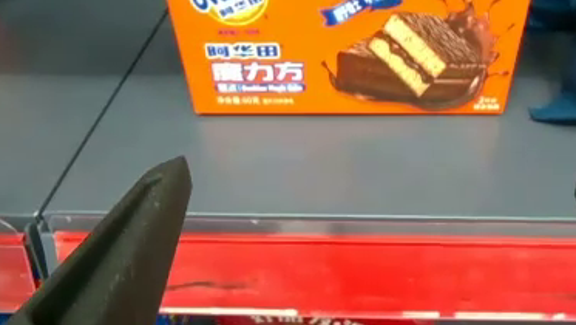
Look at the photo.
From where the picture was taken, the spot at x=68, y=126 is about 31 cm away.
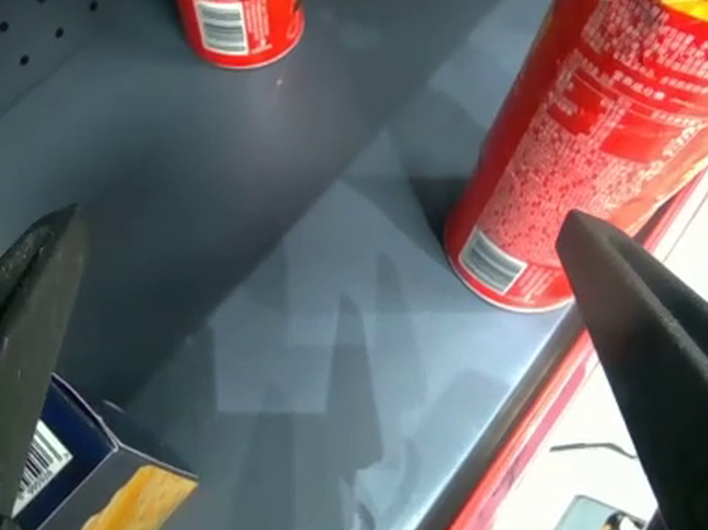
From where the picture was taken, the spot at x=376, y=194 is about 30 cm away.
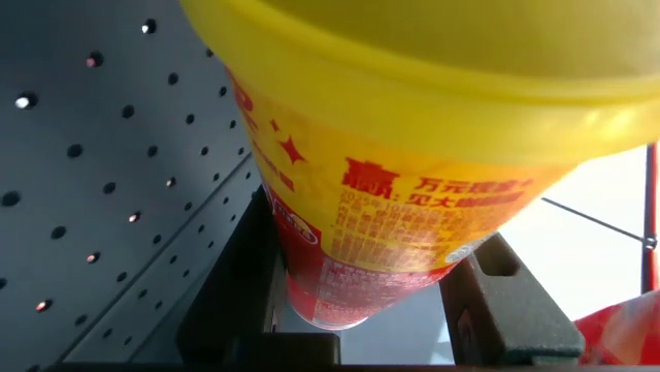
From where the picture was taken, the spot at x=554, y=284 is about 25 cm away.
